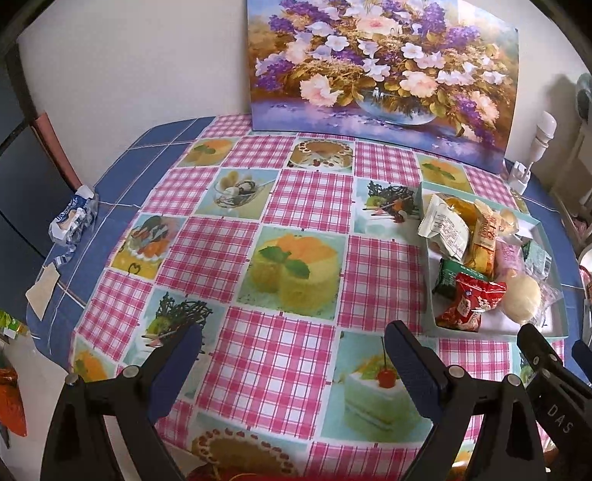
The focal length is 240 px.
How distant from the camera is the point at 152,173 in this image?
1.489ft

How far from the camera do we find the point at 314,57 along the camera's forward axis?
370 millimetres

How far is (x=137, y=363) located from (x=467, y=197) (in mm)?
544

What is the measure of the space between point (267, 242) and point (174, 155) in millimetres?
372

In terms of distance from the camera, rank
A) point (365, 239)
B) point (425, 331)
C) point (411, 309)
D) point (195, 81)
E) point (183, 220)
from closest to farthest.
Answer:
point (425, 331) → point (411, 309) → point (365, 239) → point (183, 220) → point (195, 81)

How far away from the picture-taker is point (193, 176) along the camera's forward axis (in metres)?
0.419

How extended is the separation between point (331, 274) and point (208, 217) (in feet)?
0.678

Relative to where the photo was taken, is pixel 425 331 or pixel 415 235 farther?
pixel 415 235

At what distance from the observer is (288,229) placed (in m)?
0.323

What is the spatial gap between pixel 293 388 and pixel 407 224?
26.3 cm

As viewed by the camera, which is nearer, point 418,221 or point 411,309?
point 411,309

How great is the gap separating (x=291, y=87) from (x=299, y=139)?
0.119 metres

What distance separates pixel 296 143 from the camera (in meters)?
0.455

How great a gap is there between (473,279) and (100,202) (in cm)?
71.1

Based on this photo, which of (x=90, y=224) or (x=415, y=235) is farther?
(x=90, y=224)

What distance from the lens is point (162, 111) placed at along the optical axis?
0.608 m

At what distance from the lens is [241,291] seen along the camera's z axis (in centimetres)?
27.0

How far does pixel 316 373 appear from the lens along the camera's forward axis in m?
0.208

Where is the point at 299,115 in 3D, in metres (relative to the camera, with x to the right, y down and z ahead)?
(0.008, -0.272, 0.461)

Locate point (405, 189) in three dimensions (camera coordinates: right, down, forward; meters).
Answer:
(0.183, -0.087, 0.358)

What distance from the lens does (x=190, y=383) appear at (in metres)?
0.201

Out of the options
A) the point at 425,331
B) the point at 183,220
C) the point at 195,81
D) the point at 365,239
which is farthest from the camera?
the point at 195,81

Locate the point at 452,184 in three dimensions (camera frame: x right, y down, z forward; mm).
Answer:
(296, -112, 367)
